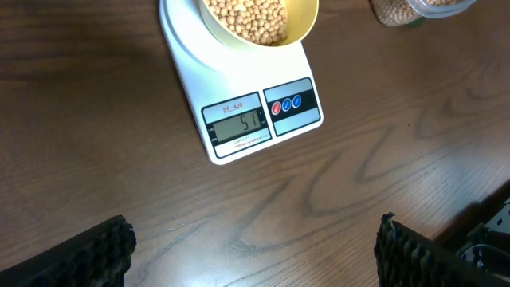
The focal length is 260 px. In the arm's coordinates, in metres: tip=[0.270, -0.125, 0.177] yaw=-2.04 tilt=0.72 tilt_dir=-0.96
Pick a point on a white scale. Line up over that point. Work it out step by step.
White scale: pixel (250, 88)
Going straight down, the gripper lands at: (186, 203)
Offset right in the picture ~ 0.059 m
Offset up in the picture ~ 0.122 m
Picture right, in the arm's axes = (cos(yaw), sin(yaw)) = (cos(-2.04), sin(-2.04)) = (-0.452, -0.892)
Picture up, in the arm's axes = (-sin(yaw), cos(yaw)) = (0.892, -0.452)
Move = offset right * picture right + offset up * picture up = 0.059 * (-0.452, -0.892) + 0.122 * (0.892, -0.452) = (0.082, -0.108) m
Target = tip + move = (0.270, -0.125) + (0.082, -0.108) = (0.352, -0.233) m
Length of the move = sqrt(0.082**2 + (-0.108)**2) = 0.136 m
Lined up before the move (within 0.02 m)? 0.136 >= 0.02, so no
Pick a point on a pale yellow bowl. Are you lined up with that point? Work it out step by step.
Pale yellow bowl: pixel (301, 27)
Going straight down, the gripper lands at: (186, 203)
Offset right in the picture ~ 0.093 m
Offset up in the picture ~ 0.174 m
Picture right, in the arm's axes = (cos(yaw), sin(yaw)) = (cos(-2.04), sin(-2.04)) = (-0.452, -0.892)
Picture up, in the arm's axes = (-sin(yaw), cos(yaw)) = (0.892, -0.452)
Move = offset right * picture right + offset up * picture up = 0.093 * (-0.452, -0.892) + 0.174 * (0.892, -0.452) = (0.113, -0.162) m
Target = tip + move = (0.270, -0.125) + (0.113, -0.162) = (0.383, -0.287) m
Length of the move = sqrt(0.113**2 + (-0.162)**2) = 0.198 m
Lined up (within 0.02 m)? 0.198 >= 0.02, so no
